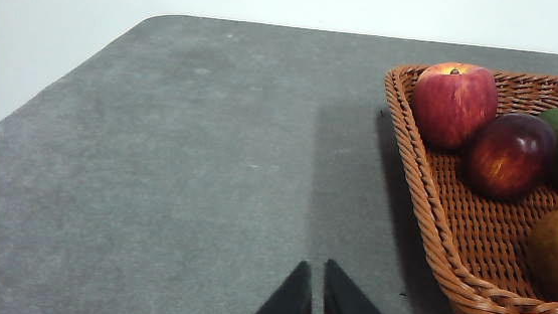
The dark purple-red fruit measures 6.6 centimetres across.
From the lens, the dark purple-red fruit is about 31.8 centimetres away.
Measured from the camera, the red apple is 36.3 centimetres away.
The brown wicker basket is at a depth of 21.7 centimetres.
